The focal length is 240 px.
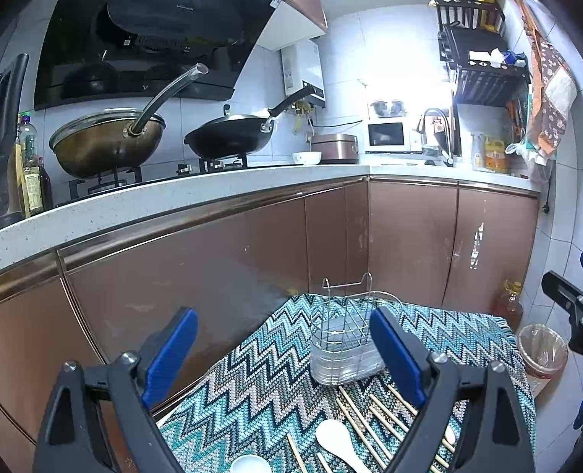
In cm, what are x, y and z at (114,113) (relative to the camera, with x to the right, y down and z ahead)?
(-35.3, -25.3, 32.1)

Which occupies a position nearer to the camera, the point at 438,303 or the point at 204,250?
the point at 204,250

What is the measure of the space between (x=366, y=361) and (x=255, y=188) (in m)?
0.376

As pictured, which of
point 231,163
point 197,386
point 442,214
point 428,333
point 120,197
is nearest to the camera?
point 120,197

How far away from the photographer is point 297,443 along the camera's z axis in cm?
22.7

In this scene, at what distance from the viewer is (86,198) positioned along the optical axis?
0.215 meters

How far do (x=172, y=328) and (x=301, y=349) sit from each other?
1.283ft

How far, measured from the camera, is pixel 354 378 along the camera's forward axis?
32.7cm

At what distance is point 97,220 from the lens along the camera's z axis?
22.4cm

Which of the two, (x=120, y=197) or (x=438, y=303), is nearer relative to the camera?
(x=120, y=197)

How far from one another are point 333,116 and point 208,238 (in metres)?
1.593

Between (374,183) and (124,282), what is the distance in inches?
42.63

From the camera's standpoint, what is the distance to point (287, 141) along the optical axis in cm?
144.1

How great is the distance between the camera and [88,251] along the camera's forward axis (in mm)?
217

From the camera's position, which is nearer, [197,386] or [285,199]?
[197,386]

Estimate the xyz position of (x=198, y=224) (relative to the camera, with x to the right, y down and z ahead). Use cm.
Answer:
(-15.3, -2.1, 36.6)

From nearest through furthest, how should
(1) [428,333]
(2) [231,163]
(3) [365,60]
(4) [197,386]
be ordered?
(4) [197,386] → (1) [428,333] → (2) [231,163] → (3) [365,60]

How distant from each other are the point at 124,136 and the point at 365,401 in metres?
0.669

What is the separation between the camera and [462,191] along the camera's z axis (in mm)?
832

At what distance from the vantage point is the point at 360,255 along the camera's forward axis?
107.4cm

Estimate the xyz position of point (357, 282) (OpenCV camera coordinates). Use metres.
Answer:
(0.324, 0.223, 1.097)

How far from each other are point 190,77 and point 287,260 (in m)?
0.463

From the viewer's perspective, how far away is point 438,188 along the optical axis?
2.946 feet
